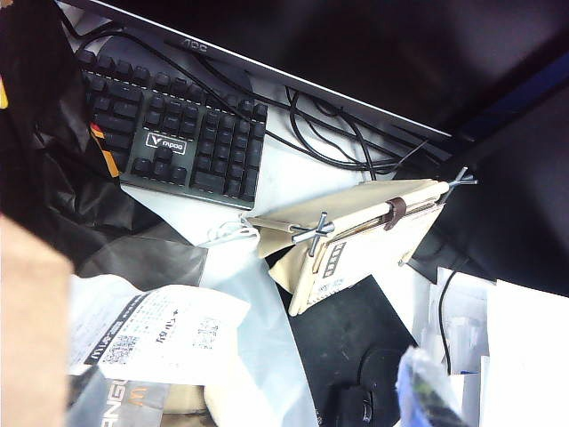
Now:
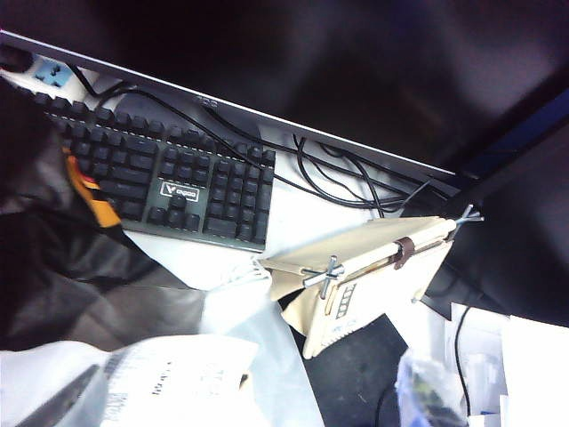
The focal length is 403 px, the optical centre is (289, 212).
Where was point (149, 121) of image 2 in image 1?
[134, 67]
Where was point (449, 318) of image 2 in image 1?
[434, 282]
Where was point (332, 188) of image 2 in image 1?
[324, 148]
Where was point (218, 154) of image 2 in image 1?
[207, 105]
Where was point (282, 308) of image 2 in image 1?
[269, 265]
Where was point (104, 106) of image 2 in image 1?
[87, 48]
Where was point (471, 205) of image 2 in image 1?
[466, 168]
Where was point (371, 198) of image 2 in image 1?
[363, 160]
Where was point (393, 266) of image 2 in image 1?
[383, 227]
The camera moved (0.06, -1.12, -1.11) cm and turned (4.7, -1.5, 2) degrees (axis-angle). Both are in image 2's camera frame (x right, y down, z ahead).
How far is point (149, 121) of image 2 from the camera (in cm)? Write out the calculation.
Same point in image 1: (134, 67)
Lens distortion: small
Corrected for the turn = (134, 67) rotated by (-4.7, 1.5, -2) degrees = (145, 110)
Disparity in y = 110 - 121 = -11 px
Pixels from centre = 110 - 212 = -102 px
Depth = (focal length · move down - pixels from centre · move ahead) / disparity = (403 · (-1.12) - (-102) · (-1.11)) / (-11) = (-451.36 - 113.22) / (-11) = -564.58 / (-11) = 51.3 cm
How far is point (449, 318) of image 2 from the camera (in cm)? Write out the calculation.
Same point in image 1: (434, 282)
Lens distortion: small
Corrected for the turn = (434, 282) rotated by (-4.7, 1.5, -2) degrees = (452, 312)
Disparity in y = 312 - 318 = -6 px, too small to triangulate
Depth ≈ 57.9 cm
